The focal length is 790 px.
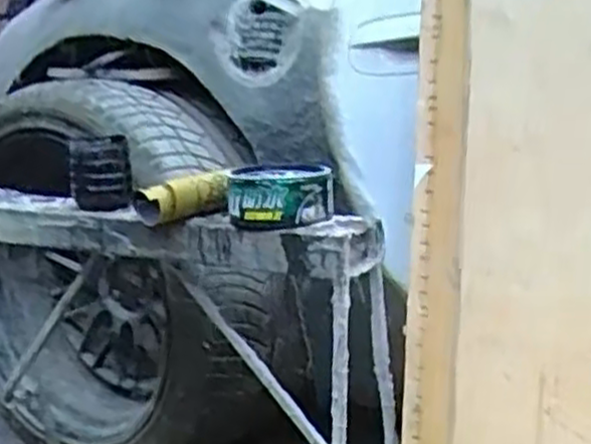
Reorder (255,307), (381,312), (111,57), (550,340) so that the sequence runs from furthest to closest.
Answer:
(111,57), (255,307), (381,312), (550,340)

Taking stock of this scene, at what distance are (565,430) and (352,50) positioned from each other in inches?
22.81

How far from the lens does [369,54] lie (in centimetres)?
107.4

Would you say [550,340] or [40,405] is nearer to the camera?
[550,340]

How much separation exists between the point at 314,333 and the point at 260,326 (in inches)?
3.51

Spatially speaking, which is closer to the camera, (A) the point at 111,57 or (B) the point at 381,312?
(B) the point at 381,312

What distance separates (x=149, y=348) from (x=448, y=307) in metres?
0.730

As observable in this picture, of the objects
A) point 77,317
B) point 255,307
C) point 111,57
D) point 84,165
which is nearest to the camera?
point 84,165

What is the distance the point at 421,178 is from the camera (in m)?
0.865

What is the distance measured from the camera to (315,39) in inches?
43.28

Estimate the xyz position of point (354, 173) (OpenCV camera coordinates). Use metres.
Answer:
(0.085, -0.069, 1.132)

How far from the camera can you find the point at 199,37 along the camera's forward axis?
1199mm

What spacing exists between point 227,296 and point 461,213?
0.469 m

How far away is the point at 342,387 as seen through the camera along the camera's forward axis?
834 mm

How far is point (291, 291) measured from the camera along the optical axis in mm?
1138

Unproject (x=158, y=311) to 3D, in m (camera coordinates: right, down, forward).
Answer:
(-0.241, 0.160, 1.427)

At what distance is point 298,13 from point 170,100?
251mm

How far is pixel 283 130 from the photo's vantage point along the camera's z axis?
111.2cm

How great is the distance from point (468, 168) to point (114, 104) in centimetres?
58.6

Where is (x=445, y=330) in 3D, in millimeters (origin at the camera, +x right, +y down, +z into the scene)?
(167, 121, 859)

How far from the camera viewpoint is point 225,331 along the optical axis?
97.6cm

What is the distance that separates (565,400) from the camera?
78.8 centimetres

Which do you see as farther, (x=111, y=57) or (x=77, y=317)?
(x=77, y=317)
